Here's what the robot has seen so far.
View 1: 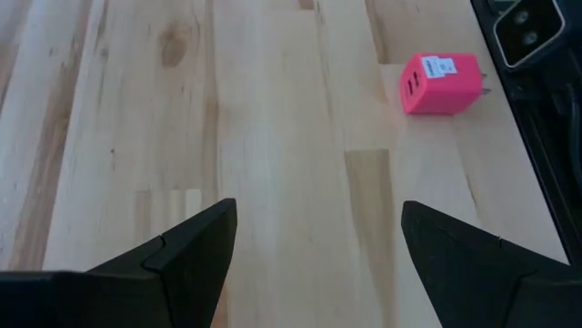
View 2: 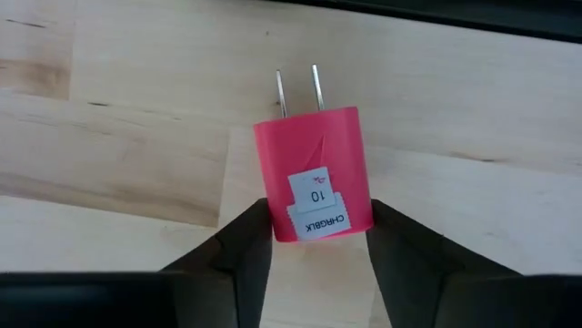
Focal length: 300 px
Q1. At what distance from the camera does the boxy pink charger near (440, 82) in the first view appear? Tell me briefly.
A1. Estimated at 7.3 inches.

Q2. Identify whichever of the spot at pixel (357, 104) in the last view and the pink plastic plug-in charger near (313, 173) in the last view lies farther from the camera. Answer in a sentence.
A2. That would be the spot at pixel (357, 104) in the last view.

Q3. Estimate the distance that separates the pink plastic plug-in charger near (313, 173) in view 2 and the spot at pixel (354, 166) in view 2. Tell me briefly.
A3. About 0.5 inches apart.

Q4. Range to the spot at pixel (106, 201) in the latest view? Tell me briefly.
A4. Close to 4.8 inches.

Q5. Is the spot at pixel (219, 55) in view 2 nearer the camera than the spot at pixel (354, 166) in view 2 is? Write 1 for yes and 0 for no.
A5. 0

